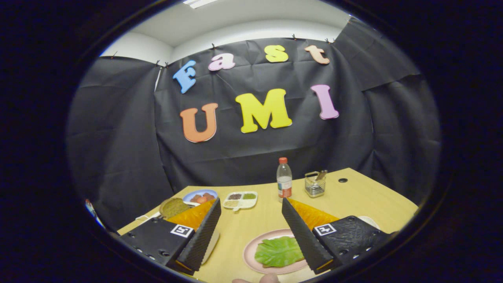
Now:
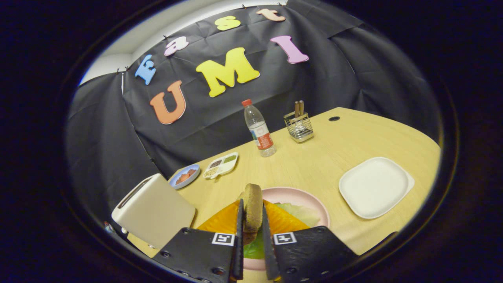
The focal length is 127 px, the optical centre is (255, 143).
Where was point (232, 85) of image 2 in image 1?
[264, 127]
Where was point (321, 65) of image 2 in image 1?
[347, 122]
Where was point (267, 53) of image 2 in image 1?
[304, 101]
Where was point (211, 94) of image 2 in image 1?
[243, 130]
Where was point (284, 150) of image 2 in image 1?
[298, 201]
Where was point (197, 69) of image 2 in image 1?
[236, 99]
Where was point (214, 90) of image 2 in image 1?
[246, 127]
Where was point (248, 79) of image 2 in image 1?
[280, 126]
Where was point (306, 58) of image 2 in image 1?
[336, 115]
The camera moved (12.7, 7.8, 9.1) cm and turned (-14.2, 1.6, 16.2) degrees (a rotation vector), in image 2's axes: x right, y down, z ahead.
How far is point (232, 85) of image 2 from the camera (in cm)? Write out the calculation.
Match in image 1: (264, 127)
Lens distortion: too large to triangulate
Depth ≈ 73.4 cm
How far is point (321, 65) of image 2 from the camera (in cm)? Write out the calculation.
Match in image 1: (347, 122)
Lens distortion: too large to triangulate
Depth ≈ 64.6 cm
